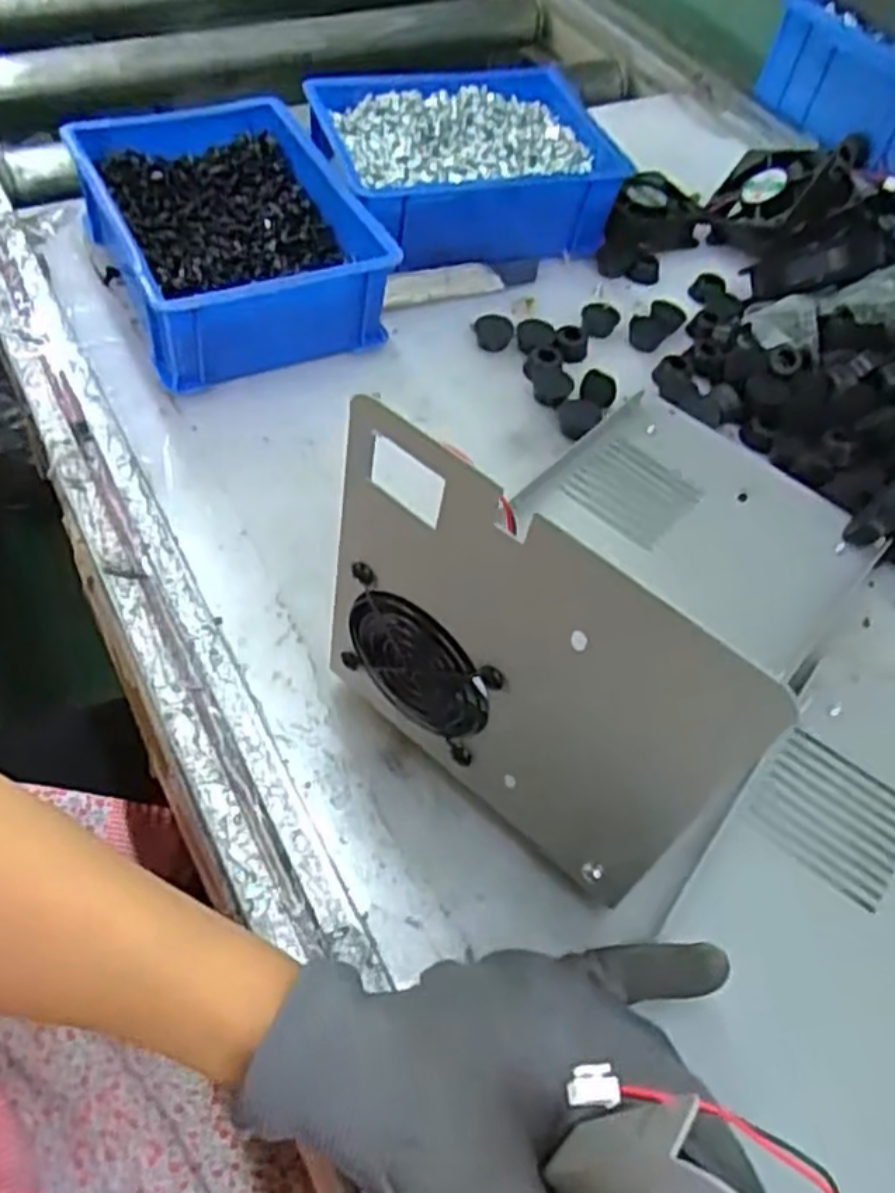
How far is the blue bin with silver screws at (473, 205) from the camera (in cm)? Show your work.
Endpoints: (342, 178), (629, 161)
Physical size: about 20.4 cm
Apparent size = sqrt((629 - 342)^2 + (178 - 161)^2) = 288 px
Focal length: about 880 px
Distance from the camera = focal length * physical size / apparent size = 880 * 20.4 / 288 = 62.3 cm
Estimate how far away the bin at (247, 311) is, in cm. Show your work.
Endpoints: (135, 314), (398, 247)
Physical size: about 16.8 cm
Apparent size = sqrt((398 - 135)^2 + (314 - 247)^2) = 271 px
Distance from the camera = focal length * physical size / apparent size = 880 * 16.8 / 271 = 54.6 cm
